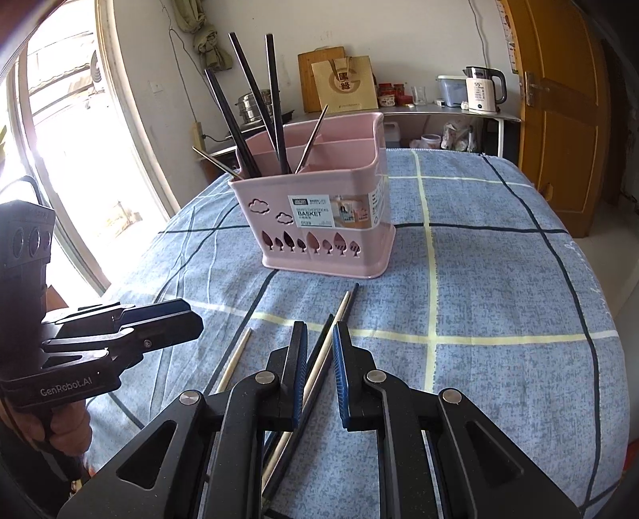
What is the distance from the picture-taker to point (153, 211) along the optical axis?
133.1 centimetres

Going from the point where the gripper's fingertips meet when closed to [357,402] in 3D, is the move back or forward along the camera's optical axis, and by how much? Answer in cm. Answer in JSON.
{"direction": "back", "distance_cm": 6.0}

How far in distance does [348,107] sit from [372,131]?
1162 millimetres

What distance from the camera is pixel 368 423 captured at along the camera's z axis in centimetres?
6.5

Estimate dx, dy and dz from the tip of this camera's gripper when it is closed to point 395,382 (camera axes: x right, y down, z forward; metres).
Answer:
(0.025, 0.002, -0.056)

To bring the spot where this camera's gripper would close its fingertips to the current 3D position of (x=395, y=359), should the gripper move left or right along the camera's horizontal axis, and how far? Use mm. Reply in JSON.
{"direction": "right", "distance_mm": 56}

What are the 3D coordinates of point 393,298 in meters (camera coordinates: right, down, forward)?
(0.066, 0.027, 0.208)

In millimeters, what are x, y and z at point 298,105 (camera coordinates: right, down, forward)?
(-124, -1077, 1375)

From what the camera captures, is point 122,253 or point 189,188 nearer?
point 189,188

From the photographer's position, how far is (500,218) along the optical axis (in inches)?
9.76

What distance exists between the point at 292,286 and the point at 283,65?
167.9cm

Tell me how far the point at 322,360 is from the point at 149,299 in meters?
0.270

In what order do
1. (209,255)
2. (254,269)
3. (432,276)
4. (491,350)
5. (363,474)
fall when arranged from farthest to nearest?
(209,255), (254,269), (432,276), (491,350), (363,474)

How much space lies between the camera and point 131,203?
289.2cm

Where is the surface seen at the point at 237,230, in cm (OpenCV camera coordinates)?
(-12.5, -5.9, 36.6)

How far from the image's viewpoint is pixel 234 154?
4.584ft

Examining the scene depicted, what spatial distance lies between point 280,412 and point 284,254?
209mm

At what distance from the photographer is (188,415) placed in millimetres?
57

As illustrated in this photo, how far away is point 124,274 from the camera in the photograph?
1.230 feet

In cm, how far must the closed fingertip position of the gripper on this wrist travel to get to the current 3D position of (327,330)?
7.4

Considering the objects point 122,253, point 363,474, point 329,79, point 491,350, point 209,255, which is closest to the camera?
point 363,474

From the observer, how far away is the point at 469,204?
0.282m

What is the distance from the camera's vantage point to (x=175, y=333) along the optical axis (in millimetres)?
125

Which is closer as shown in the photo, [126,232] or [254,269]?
[254,269]

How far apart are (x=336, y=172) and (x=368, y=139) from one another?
5.1 centimetres

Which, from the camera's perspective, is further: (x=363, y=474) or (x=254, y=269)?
(x=254, y=269)

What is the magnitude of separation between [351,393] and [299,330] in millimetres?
43
